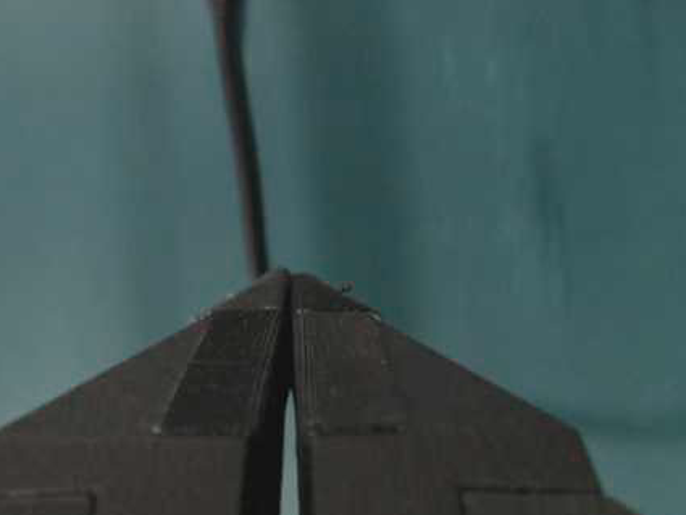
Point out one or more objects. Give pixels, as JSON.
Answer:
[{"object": "cord", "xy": [242, 141]}]

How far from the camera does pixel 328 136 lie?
34.8 cm

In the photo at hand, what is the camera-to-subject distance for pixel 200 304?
35.7 centimetres

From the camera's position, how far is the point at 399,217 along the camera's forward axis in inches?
13.67

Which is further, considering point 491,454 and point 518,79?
point 518,79

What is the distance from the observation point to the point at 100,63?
14.00 inches

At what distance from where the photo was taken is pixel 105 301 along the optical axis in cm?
36.2

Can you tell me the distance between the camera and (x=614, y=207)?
1.110 feet

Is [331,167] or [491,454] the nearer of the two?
[491,454]

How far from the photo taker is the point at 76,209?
36.0cm

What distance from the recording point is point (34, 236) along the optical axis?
363 mm

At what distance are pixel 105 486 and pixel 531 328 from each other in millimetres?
280

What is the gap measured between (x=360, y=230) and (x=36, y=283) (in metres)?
0.116

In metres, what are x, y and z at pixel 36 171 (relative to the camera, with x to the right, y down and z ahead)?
(-0.107, -0.030, 0.361)

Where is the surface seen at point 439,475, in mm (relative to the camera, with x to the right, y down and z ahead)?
(7, 16, 78)

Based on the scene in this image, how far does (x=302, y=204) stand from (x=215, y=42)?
2.42 inches

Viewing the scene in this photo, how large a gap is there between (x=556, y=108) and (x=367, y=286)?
0.084 m
